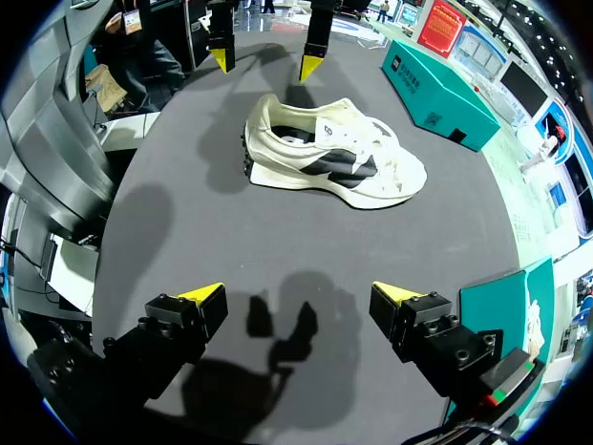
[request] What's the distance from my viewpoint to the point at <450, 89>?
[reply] around 49.7cm
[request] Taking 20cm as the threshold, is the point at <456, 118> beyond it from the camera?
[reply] yes
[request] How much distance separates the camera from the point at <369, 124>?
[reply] around 23.8cm
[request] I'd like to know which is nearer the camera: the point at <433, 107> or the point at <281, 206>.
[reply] the point at <281, 206>
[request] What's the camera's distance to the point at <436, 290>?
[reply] around 25.5cm
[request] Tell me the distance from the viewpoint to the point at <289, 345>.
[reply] around 21.3cm
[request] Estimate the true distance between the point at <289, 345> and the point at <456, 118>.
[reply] around 60.6cm
